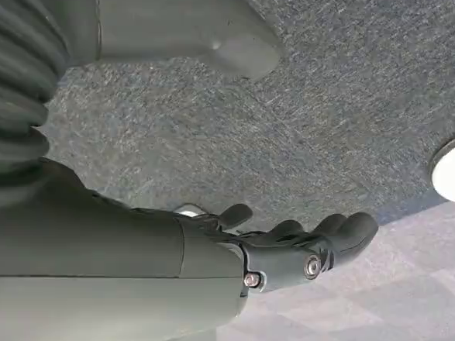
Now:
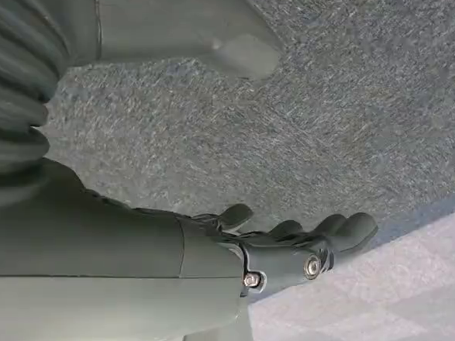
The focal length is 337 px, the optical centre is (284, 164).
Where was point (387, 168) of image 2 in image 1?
[360, 164]
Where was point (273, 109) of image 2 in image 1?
[254, 96]
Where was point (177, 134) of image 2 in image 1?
[154, 112]
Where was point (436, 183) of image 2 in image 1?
[405, 183]
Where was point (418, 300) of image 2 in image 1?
[378, 291]
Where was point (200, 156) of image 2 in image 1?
[176, 136]
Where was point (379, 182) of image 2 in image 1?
[351, 177]
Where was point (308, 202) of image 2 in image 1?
[280, 191]
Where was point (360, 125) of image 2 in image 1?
[338, 120]
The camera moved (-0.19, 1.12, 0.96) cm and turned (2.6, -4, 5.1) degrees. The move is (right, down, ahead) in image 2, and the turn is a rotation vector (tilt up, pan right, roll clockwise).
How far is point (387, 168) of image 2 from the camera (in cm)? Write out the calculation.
Same point in image 1: (360, 164)
Lens distortion: small
With the camera's turn undone = (360, 164) rotated by (-2.6, 4, -5.1) degrees = (386, 171)
Disparity in y = 171 - 168 = 3 px, too small to triangulate
Depth by eye ~ 101.8 cm
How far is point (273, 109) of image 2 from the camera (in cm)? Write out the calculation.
Same point in image 1: (254, 96)
Lens distortion: small
With the camera's turn undone = (254, 96) rotated by (-2.6, 4, -5.1) degrees = (273, 114)
Disparity in y = 114 - 109 = 5 px, too small to triangulate
Depth by eye ~ 88.5 cm
